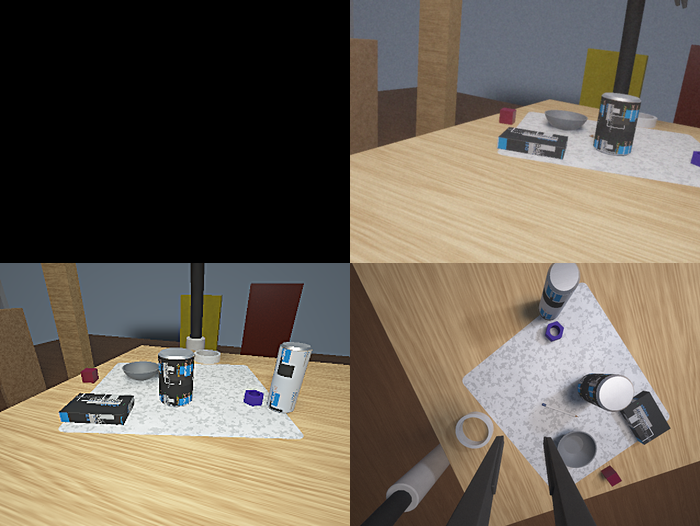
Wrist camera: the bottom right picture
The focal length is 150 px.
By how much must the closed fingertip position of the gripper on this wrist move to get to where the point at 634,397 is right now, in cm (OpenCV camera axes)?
(29.1, -2.5, 29.8)

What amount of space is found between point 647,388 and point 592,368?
0.527 ft

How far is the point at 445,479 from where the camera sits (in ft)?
4.823

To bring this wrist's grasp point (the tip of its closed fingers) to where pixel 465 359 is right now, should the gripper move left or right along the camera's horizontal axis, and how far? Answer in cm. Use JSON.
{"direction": "left", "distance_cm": 14.9}

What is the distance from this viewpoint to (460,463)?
427 millimetres

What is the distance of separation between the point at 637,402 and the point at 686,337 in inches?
8.09

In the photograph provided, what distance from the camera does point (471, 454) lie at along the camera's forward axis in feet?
1.390

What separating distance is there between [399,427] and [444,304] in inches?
58.81

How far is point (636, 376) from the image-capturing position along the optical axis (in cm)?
39.7

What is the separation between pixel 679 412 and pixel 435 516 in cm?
209.9

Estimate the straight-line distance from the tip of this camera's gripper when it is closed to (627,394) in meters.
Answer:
0.274

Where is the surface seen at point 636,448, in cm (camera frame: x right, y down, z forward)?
(31.5, 15.4, 42.9)

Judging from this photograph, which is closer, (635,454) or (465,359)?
(465,359)

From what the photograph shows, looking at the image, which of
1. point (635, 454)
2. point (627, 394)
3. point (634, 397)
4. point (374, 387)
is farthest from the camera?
point (374, 387)

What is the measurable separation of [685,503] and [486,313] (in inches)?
97.33

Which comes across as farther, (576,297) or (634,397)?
(634,397)

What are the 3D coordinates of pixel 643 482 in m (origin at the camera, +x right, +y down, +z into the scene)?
(1.177, 0.872, 1.507)

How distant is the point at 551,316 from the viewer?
1.129ft

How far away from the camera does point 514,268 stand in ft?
1.163

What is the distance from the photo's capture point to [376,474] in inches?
57.11

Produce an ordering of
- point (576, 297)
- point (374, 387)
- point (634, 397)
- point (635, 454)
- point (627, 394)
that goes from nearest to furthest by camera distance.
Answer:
1. point (627, 394)
2. point (576, 297)
3. point (634, 397)
4. point (635, 454)
5. point (374, 387)

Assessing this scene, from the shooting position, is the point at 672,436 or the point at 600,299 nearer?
the point at 600,299

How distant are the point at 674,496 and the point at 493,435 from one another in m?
2.158

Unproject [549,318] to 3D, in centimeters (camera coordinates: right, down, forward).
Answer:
(5.8, -17.7, 35.5)

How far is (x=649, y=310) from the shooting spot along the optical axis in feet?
1.223

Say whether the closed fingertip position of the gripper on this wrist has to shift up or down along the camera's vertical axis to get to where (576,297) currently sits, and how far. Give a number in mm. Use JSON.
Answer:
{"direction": "up", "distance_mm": 264}

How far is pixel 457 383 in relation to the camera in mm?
393
